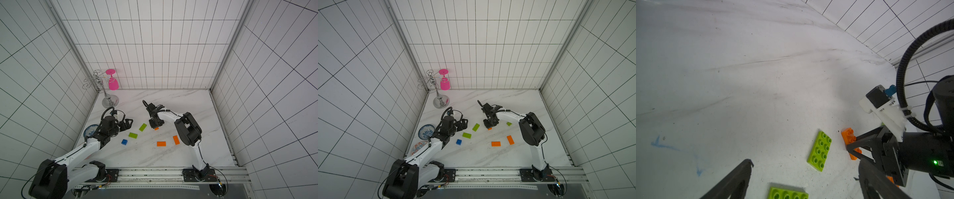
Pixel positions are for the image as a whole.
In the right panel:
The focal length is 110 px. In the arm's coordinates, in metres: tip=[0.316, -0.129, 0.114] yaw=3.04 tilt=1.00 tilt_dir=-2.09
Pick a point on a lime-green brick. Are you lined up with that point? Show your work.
Lime-green brick: at (819, 151)
Spot straight below the gripper: (766, 157)
Error right in the picture ≈ 0.098 m
Error up in the picture ≈ 0.008 m
Picture right, in the arm's axes = (cos(yaw), sin(yaw)) = (cos(3.04), sin(3.04)) = (-0.995, 0.101)
Picture up, in the arm's axes = (-sin(yaw), cos(yaw)) = (-0.101, -0.995)
Move = error right × picture right + error up × picture up = 0.098 × (-0.995, 0.101) + 0.008 × (-0.101, -0.995) = (-0.098, 0.002) m
Goal = tip + move = (0.316, -0.129) + (-0.098, 0.002) = (0.218, -0.127) m
Distance to move = √((-0.098)² + 0.002²) = 0.098 m
Lined up (within 0.02 m)? 0.098 ≥ 0.02, so no
